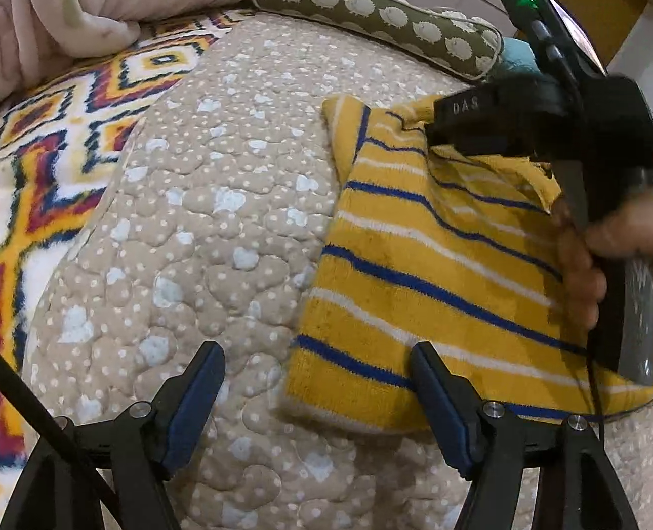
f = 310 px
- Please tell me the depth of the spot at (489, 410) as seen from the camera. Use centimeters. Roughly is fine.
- 7 centimeters
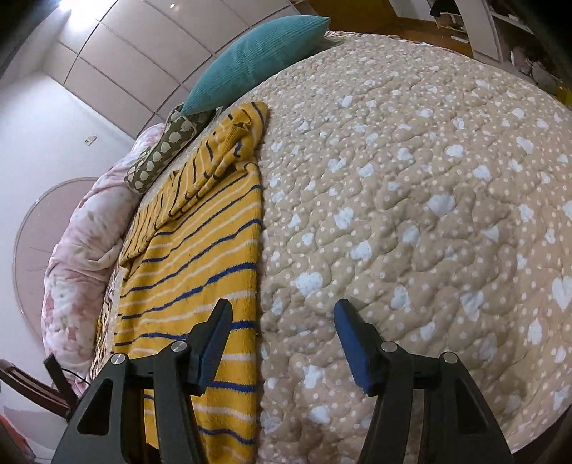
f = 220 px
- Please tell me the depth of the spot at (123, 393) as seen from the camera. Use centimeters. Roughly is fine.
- 5 centimeters
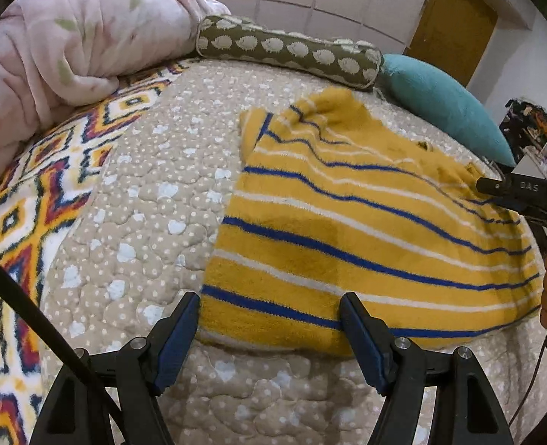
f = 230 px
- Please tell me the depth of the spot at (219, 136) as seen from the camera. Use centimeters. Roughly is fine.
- 22 centimeters
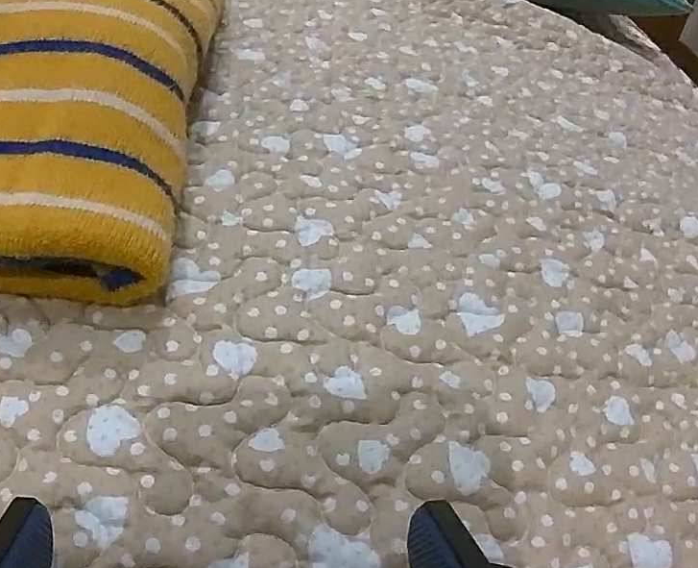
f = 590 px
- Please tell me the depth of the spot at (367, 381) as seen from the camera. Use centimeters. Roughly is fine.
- 17 centimeters
